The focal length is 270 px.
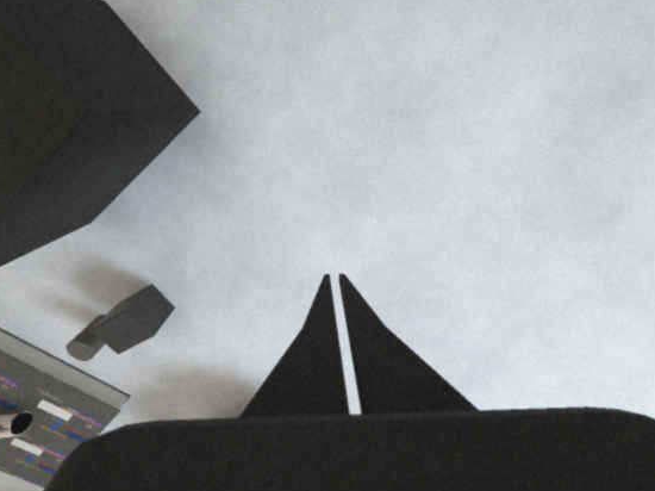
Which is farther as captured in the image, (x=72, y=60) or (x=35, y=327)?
(x=35, y=327)

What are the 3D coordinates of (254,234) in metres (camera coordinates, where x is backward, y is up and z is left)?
(-0.184, 0.008, 0.051)

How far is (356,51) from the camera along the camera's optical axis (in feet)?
0.457

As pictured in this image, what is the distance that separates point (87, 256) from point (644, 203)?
373 mm

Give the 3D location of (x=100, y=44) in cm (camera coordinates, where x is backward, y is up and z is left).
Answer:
(-9.9, 8.0, 9.1)

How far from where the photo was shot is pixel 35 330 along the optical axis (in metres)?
0.219

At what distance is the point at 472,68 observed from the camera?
0.475 feet

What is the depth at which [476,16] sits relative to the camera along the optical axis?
135 millimetres

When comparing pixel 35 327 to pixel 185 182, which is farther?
pixel 35 327

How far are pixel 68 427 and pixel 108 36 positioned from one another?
33.4 cm

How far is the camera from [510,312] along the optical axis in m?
0.219

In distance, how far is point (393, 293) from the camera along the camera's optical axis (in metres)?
0.209

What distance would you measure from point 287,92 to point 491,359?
10.03 inches

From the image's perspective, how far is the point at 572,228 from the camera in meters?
0.188

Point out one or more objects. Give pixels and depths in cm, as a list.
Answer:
- block (133, 319): 17.5 cm
- cap (86, 342): 18.9 cm
- box (30, 110): 7.4 cm
- book (20, 386): 22.6 cm

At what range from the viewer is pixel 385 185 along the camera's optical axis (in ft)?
0.563

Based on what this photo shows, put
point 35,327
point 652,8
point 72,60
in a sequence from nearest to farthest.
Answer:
point 72,60
point 652,8
point 35,327

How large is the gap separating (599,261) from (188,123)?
11.09 inches
